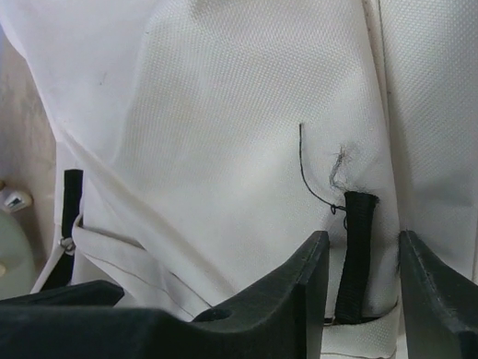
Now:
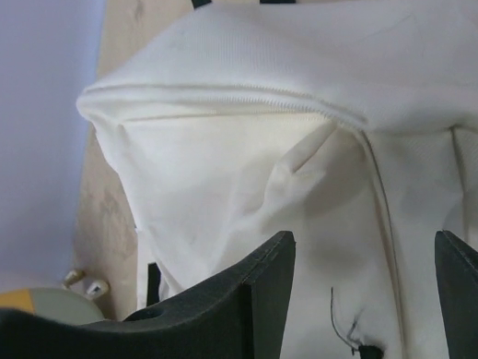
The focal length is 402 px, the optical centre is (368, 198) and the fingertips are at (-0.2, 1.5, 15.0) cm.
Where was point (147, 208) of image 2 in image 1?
[50, 68]
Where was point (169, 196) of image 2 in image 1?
[72, 44]
